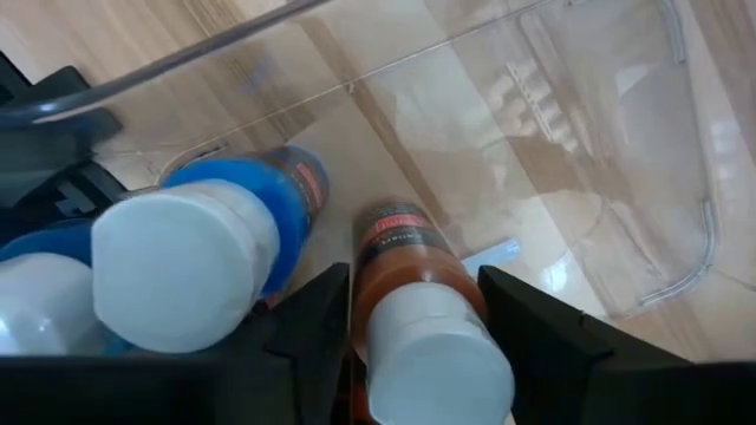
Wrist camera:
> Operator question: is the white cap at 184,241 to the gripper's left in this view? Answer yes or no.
Yes
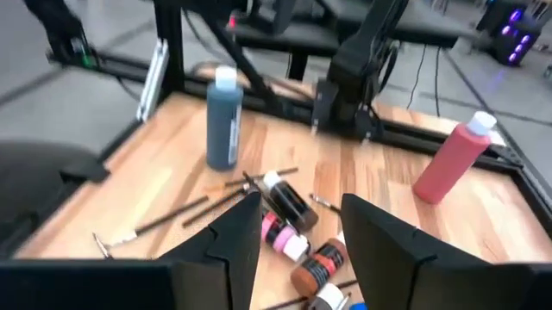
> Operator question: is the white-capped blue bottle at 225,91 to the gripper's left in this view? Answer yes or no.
Yes
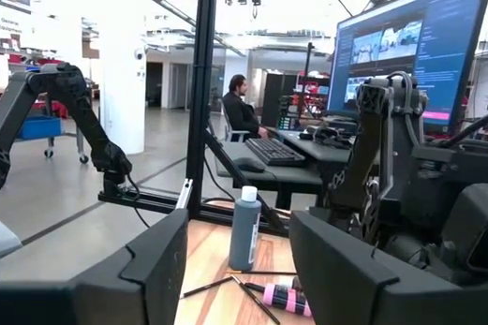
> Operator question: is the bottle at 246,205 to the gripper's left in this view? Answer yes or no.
No
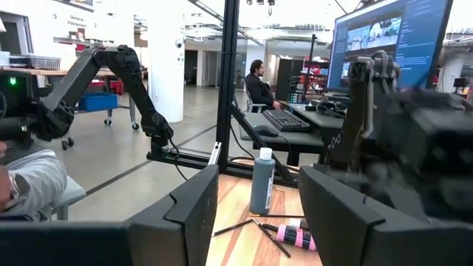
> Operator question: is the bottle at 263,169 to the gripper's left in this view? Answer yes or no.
No
